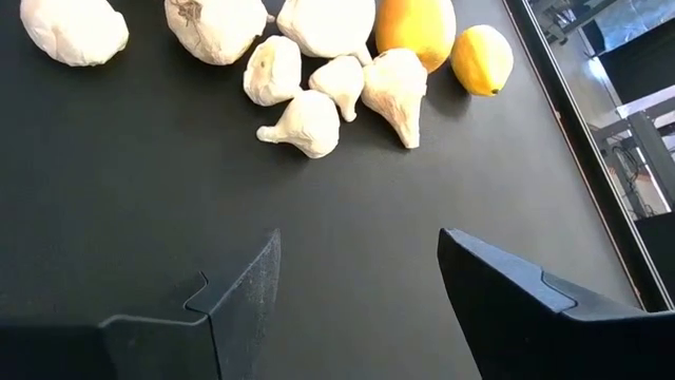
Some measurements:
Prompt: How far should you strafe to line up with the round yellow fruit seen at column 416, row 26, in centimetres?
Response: right 4.4 centimetres

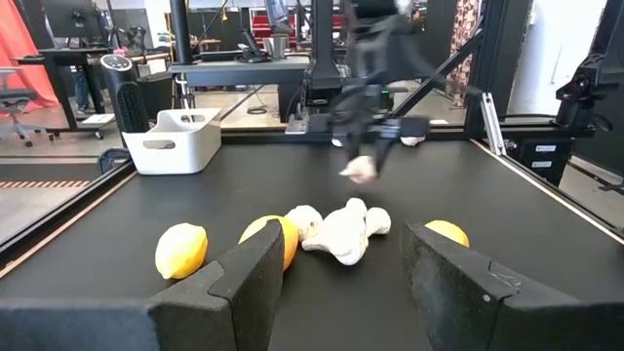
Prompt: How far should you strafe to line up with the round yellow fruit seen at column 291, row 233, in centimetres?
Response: left 3.7 centimetres

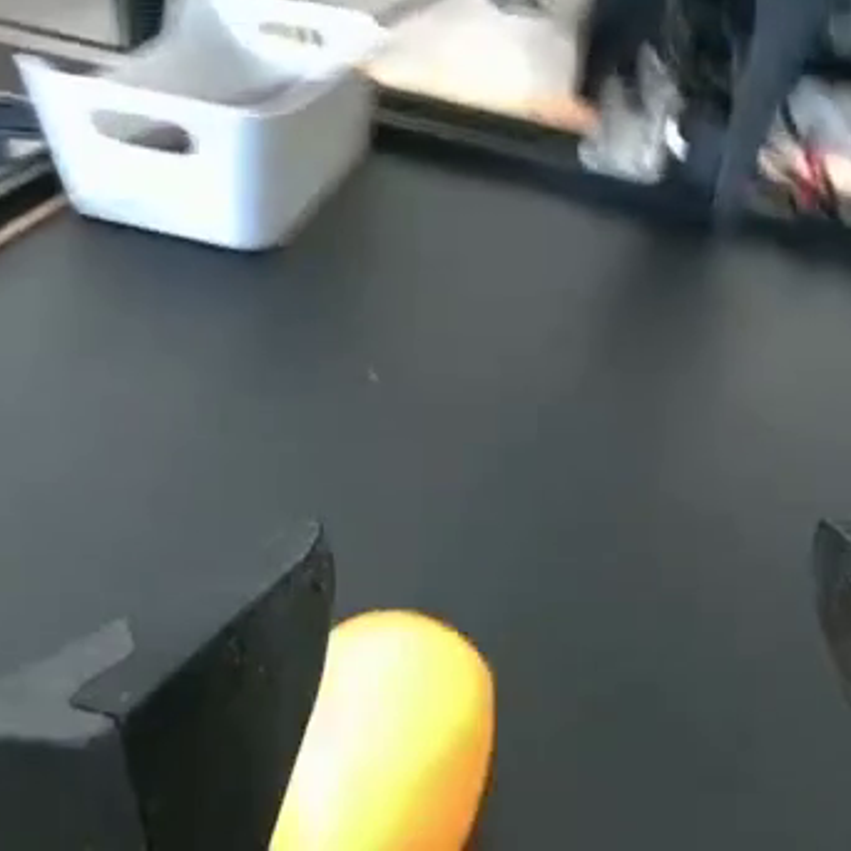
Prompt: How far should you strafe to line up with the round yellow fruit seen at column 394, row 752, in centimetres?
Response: left 3.6 centimetres

